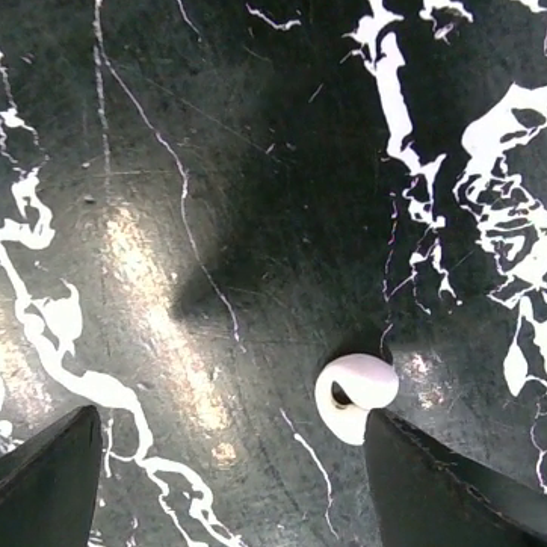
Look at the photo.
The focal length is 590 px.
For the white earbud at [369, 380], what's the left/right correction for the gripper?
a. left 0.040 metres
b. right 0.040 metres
b.
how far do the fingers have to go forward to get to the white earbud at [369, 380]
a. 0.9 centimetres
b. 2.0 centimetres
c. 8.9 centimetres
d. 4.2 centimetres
b.
